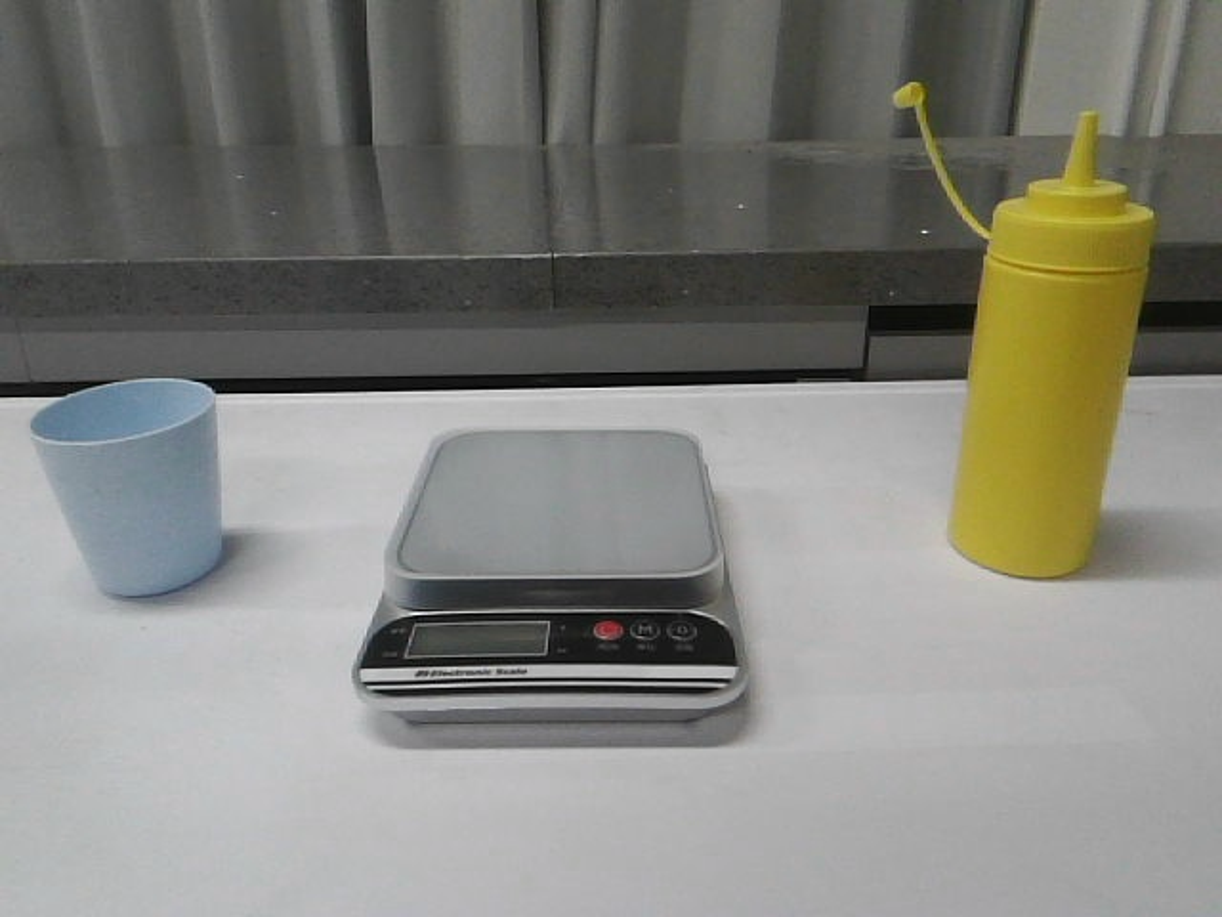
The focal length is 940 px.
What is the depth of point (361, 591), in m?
0.430
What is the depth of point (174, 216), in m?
1.251
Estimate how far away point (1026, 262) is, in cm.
39.0
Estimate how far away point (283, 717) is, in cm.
35.5
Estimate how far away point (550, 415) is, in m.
0.625
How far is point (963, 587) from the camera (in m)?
0.429
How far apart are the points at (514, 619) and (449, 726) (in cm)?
4.9
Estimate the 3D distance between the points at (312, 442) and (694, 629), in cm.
32.1
